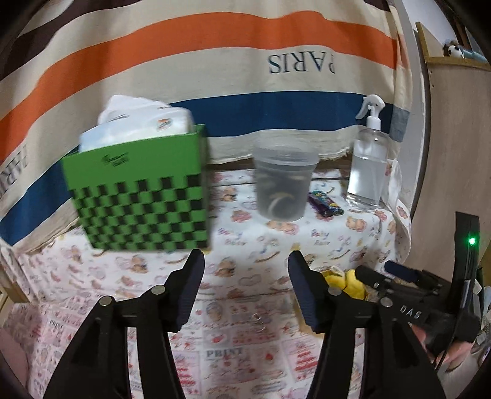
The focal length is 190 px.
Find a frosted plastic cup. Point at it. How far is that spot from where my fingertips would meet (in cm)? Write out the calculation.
Where the fingertips would meet: pixel (243, 253), depth ≈ 13.1 cm
Frosted plastic cup: pixel (284, 183), depth ≈ 24.5 cm
Forward = object depth - fingertip depth = 24.5 - 13.1 = 11.4 cm
Right of the fingertips ≈ 5.3 cm
Down from the fingertips ≈ -6.4 cm
Straight-line distance = √(forward² + right² + down²) = √(11.4² + 5.3² + (-6.4)²) = 14.1 cm
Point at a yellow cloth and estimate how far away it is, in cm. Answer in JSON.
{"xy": [347, 281], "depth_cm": 26.8}
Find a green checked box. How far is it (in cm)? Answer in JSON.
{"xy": [141, 196], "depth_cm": 17.5}
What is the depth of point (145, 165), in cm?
16.1
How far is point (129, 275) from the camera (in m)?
0.245
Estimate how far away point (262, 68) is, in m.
0.242
